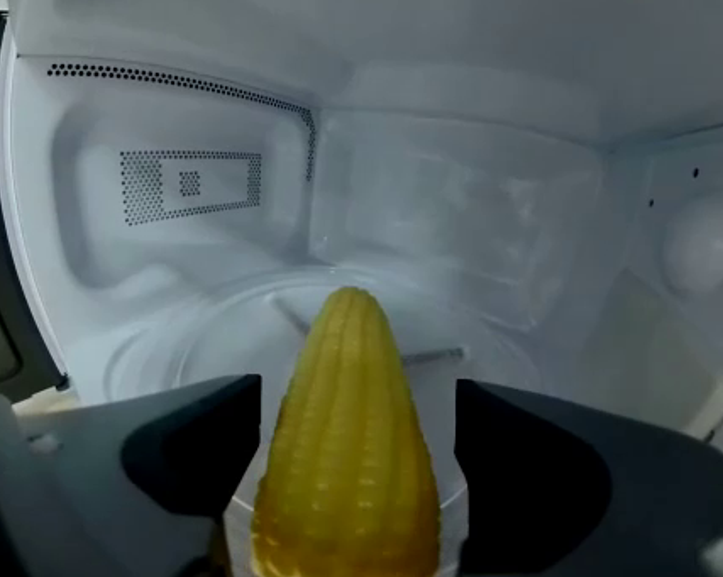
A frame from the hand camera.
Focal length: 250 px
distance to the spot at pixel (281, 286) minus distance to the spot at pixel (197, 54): 133 millimetres.
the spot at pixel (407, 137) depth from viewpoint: 237 millimetres.
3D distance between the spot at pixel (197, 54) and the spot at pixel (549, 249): 337 millimetres.
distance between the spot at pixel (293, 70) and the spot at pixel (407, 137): 131 millimetres.
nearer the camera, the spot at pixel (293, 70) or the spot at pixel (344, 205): The spot at pixel (293, 70).
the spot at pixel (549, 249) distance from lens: 220 millimetres.
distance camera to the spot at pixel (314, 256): 307 millimetres.
